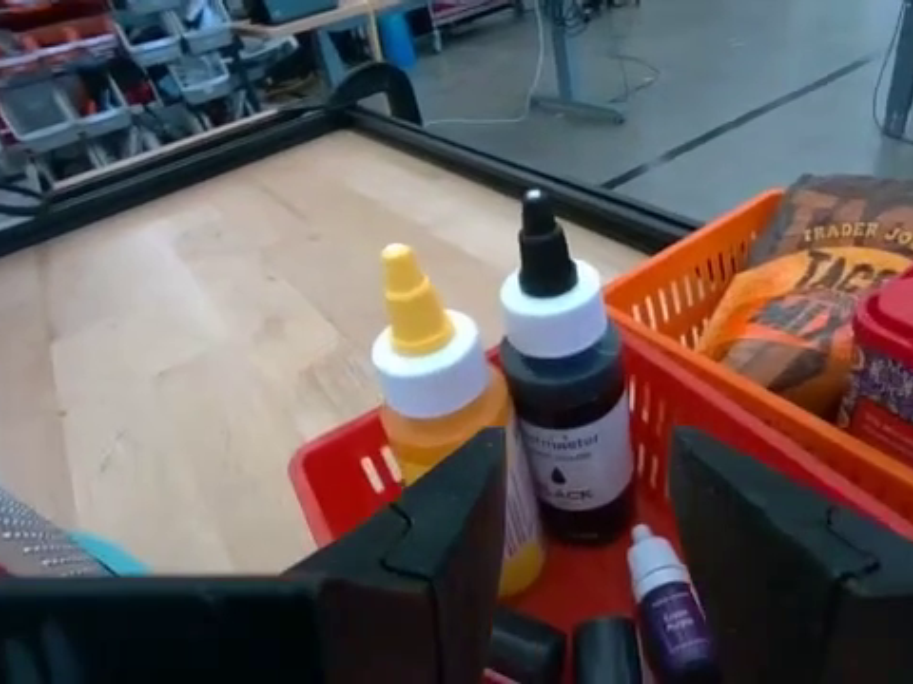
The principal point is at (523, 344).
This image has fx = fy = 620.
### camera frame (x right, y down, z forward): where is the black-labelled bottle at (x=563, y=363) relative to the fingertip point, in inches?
0.0, -0.5, 2.0

